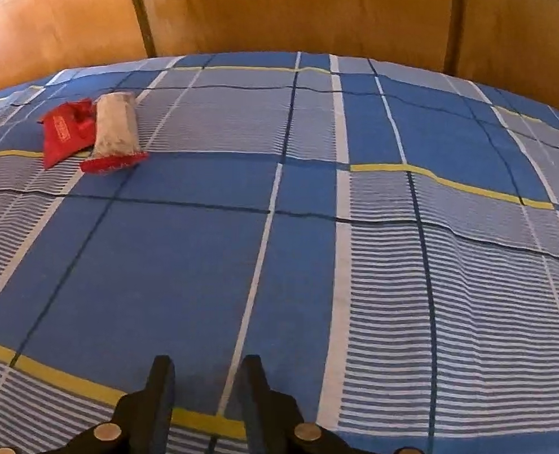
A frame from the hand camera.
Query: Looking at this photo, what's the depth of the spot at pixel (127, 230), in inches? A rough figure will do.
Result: About 7 inches.
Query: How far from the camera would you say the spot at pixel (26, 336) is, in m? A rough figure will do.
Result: That's 0.12 meters.
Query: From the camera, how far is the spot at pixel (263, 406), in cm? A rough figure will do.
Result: The spot at pixel (263, 406) sits about 8 centimeters away.
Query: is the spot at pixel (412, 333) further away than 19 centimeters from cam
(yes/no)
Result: No.
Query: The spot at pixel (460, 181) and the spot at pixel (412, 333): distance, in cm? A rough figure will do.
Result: Looks like 12 centimeters.
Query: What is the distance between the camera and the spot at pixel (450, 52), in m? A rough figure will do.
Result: 0.36 meters, roughly.
